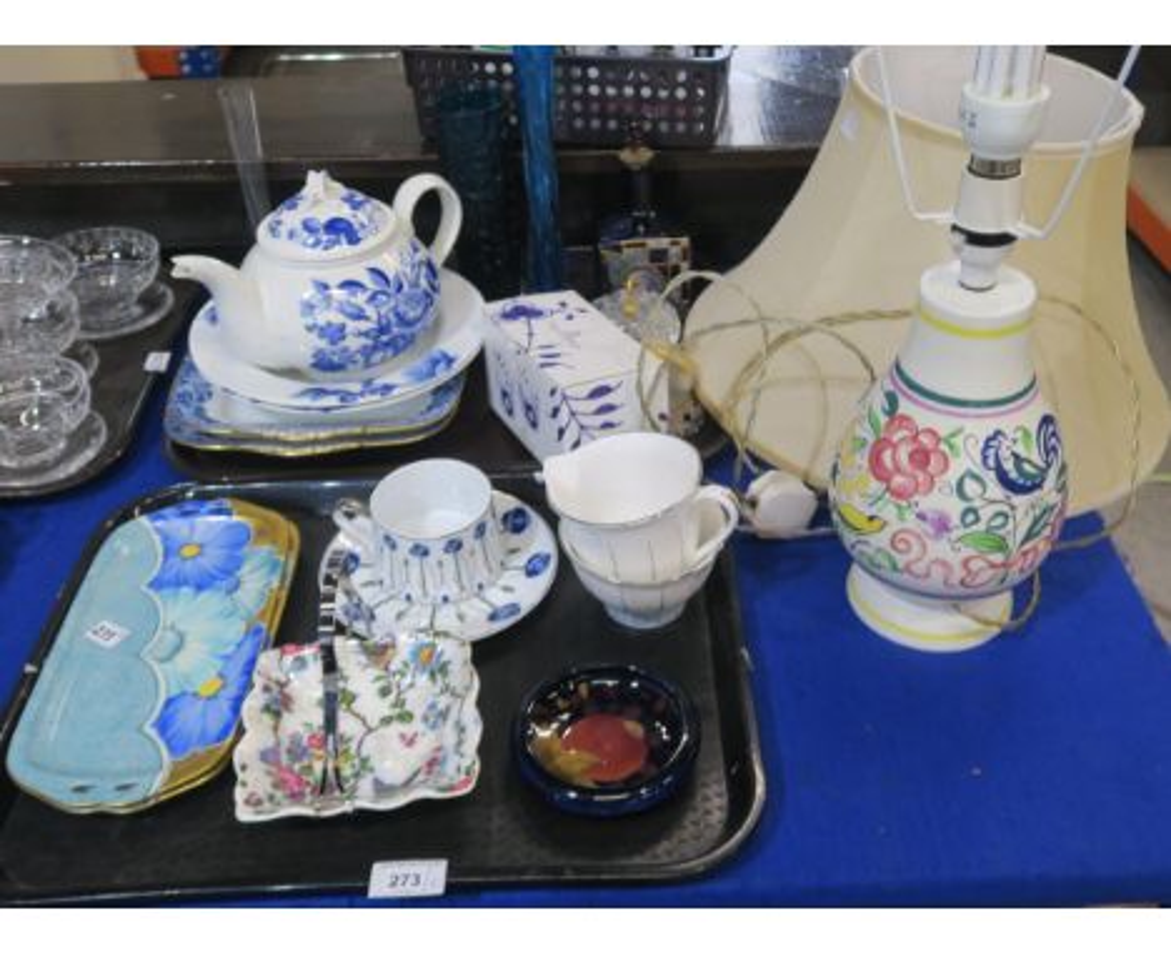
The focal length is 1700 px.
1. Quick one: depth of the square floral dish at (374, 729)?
112 cm
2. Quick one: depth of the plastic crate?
152 cm
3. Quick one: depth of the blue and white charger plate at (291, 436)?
134 cm
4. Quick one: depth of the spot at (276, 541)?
126 cm
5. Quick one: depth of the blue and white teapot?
131 cm
